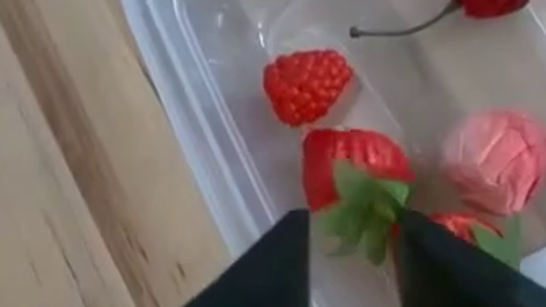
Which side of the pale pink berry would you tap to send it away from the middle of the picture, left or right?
left
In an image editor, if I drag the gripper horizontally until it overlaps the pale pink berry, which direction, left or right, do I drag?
right
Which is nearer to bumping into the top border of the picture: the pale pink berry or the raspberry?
the raspberry
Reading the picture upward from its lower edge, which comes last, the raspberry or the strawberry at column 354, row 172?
the raspberry
